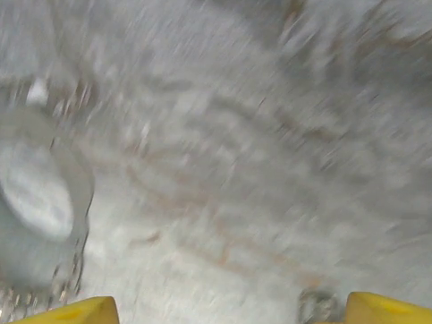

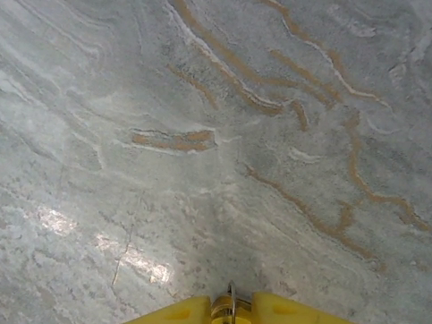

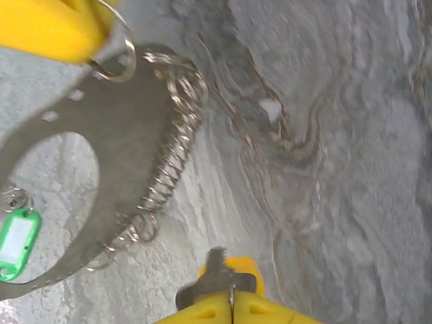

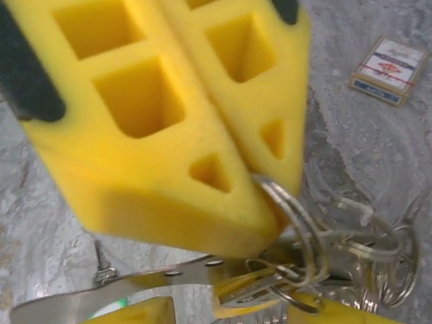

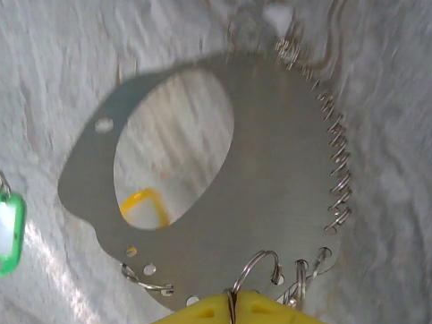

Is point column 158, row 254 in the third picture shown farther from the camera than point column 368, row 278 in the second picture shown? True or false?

True.

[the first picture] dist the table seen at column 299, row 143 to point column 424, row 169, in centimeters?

6.4 cm.

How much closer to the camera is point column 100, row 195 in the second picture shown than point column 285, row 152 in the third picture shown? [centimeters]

17.7 cm.

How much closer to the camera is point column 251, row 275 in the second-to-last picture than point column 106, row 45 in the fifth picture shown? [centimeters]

14.3 cm.

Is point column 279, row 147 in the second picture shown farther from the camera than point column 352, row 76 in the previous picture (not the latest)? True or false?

False.

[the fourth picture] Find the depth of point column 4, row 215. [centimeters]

28.4 cm.

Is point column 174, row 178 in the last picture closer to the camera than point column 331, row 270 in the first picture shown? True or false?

False.

